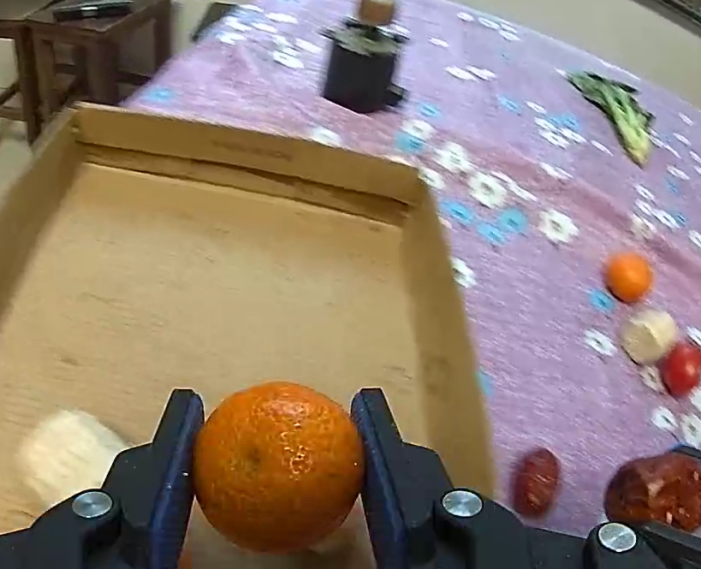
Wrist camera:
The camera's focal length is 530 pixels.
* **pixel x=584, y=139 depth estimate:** 0.475 m
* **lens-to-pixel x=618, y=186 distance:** 0.427 m
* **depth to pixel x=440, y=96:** 0.455 m
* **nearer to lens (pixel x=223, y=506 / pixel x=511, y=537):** pixel x=511, y=537
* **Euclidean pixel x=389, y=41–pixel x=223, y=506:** 0.378 m
